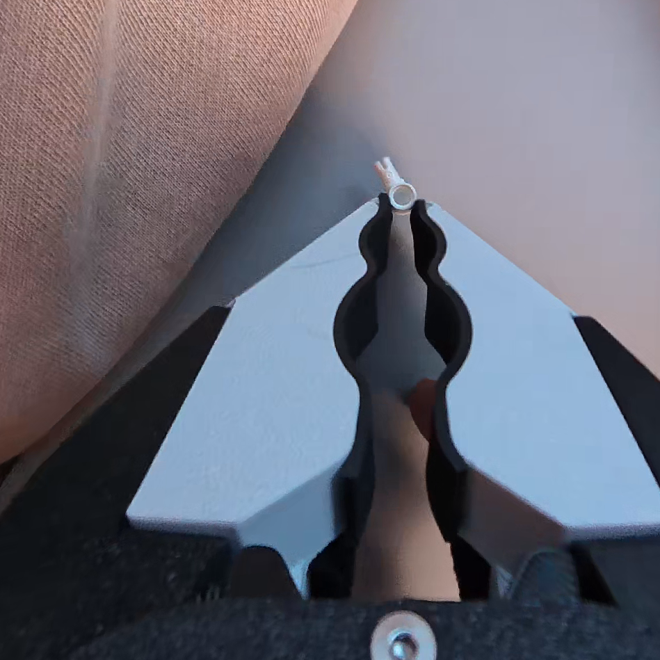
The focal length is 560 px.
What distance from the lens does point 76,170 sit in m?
0.103

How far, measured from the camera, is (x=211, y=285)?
15.8 cm

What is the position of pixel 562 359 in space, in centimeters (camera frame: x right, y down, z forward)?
(3.6, 0.4, 8.3)

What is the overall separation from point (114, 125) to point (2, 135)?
19 millimetres

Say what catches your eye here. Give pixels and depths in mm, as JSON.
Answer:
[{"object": "grey counter", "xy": [572, 95], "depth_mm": 154}]

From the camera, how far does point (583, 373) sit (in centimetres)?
8.0

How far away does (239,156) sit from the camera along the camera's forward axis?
13.1 cm

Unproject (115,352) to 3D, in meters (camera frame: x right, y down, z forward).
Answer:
(-0.049, 0.003, 0.143)

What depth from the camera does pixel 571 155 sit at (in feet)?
0.501

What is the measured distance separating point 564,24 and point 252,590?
0.172 metres

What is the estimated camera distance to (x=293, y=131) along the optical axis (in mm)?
158

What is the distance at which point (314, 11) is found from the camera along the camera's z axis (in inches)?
4.79

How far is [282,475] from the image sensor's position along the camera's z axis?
0.073 metres
